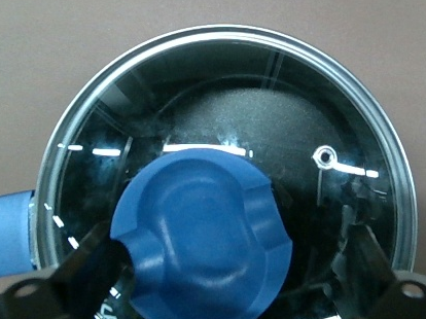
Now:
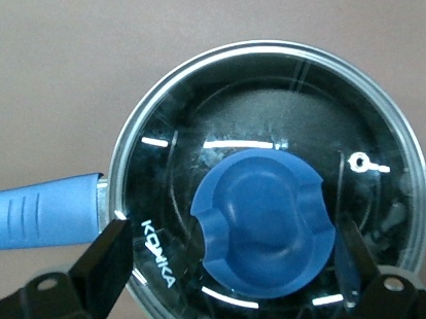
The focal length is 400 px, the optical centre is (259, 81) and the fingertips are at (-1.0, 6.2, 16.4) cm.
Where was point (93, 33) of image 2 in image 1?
[48, 34]
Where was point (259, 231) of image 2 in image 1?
[203, 251]
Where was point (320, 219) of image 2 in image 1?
[273, 231]
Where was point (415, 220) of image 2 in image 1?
[400, 224]
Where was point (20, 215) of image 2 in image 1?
out of view
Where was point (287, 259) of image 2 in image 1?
[237, 284]
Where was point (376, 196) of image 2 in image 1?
[349, 196]
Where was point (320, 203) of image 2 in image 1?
[273, 210]
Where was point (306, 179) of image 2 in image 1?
[249, 182]
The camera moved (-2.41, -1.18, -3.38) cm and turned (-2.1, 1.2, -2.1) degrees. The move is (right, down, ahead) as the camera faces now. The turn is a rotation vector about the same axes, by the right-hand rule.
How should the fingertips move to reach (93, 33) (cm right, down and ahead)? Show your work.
Match in image 1: (48, 34)
Lens distortion: small
Without the rotation = (48, 34) rotated by (2.1, -1.2, 2.1) degrees = (38, 10)
Parallax in x = 38 - 93 = -55 px
Pixels from centre = 38 - 259 = -221 px
Depth = (focal length * move right - pixels from centre * move ahead) / parallax = (400 * (-2.41) - (-221) * (-3.38)) / (-55) = (-964 - 746.98) / (-55) = -1710.98 / (-55) = 31.1 cm
Right of the camera = (x - centre x) * depth / focal length = (93 - 259) * 31.1 / 400 = -12.9 cm
Down from the camera = (y - centre y) * depth / focal length = (33 - 81) * 31.1 / 400 = -3.7 cm
Offset = (right, down, depth) - fingertips = (-12.9, -3.7, 31.1) - (-1.0, 6.2, 16.4) = (-11.9, -9.9, 14.7) cm
Between the fingers? no
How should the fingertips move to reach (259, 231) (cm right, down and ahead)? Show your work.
Match in image 1: (203, 251)
Lens distortion: small
Without the rotation = (203, 251) rotated by (2.1, -1.2, 2.1) degrees = (189, 232)
Parallax in x = 189 - 259 = -70 px
Pixels from centre = 189 - 259 = -70 px
Depth = (focal length * move right - pixels from centre * move ahead) / parallax = (400 * (-2.41) - (-70) * (-3.38)) / (-70) = (-964 - 236.6) / (-70) = -1200.6 / (-70) = 17.2 cm
Right of the camera = (x - centre x) * depth / focal length = (259 - 259) * 17.2 / 400 = 0.0 cm
Down from the camera = (y - centre y) * depth / focal length = (231 - 81) * 17.2 / 400 = 6.5 cm
Offset = (right, down, depth) - fingertips = (0.0, 6.5, 17.2) - (-1.0, 6.2, 16.4) = (1.0, 0.3, 0.8) cm
Between the fingers? maybe
